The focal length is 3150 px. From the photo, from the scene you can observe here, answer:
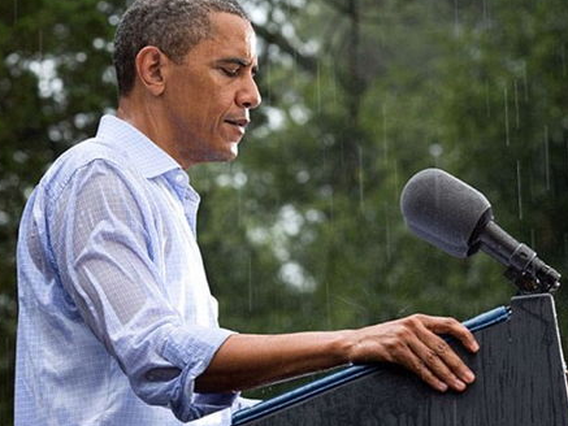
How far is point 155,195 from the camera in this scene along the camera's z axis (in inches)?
179

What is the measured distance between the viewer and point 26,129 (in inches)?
1109

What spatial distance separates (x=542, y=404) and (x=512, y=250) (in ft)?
1.21

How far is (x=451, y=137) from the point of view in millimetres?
36011

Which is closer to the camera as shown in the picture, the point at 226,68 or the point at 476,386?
the point at 476,386

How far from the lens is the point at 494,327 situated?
375cm

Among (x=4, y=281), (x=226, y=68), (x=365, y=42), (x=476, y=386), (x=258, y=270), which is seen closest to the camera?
(x=476, y=386)

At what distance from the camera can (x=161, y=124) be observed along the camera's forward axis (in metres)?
4.83

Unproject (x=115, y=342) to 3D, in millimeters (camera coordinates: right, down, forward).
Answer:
(-220, 168, 4101)

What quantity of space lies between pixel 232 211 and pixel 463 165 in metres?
6.75

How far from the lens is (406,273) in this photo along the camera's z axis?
118 ft

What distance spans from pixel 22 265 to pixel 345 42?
44647mm

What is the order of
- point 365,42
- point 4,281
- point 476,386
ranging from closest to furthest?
point 476,386, point 4,281, point 365,42

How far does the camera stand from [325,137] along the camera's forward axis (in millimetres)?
44146

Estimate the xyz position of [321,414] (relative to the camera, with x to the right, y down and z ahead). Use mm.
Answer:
(46, 246, 3834)

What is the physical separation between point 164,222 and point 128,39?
51cm

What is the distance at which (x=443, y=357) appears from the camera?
370 cm

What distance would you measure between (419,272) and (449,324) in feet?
106

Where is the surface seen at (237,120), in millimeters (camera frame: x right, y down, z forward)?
(-71, -141, 4781)

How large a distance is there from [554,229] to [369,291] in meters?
2.39

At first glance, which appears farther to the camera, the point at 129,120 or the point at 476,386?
the point at 129,120

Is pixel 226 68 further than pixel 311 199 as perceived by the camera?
No

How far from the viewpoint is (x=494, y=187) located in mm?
35542
